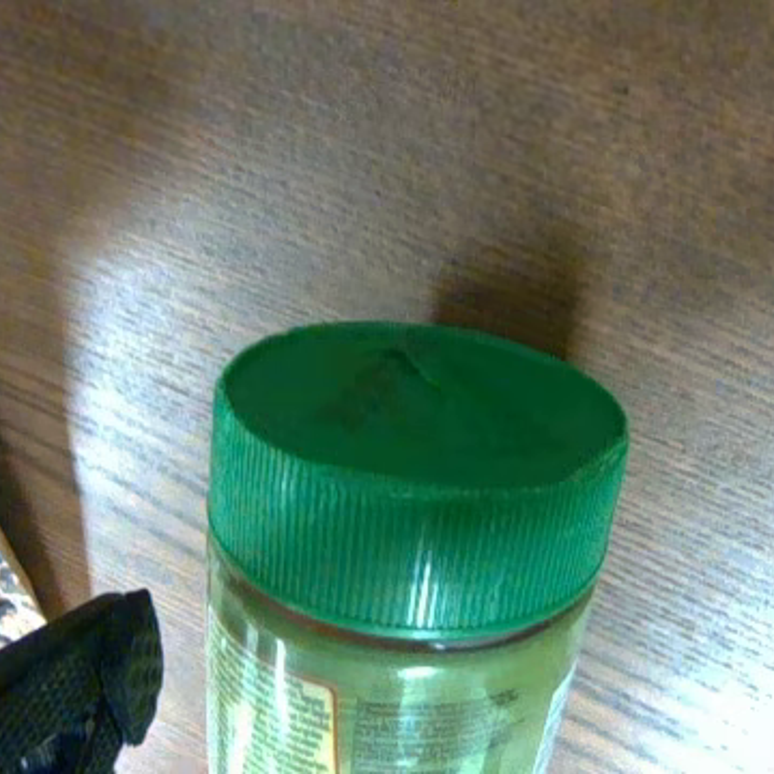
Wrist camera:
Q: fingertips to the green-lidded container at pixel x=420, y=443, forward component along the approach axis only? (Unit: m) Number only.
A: 0.010
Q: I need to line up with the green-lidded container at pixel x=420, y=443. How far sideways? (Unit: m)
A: left by 0.006
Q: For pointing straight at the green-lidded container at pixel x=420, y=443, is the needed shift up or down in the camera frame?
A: up
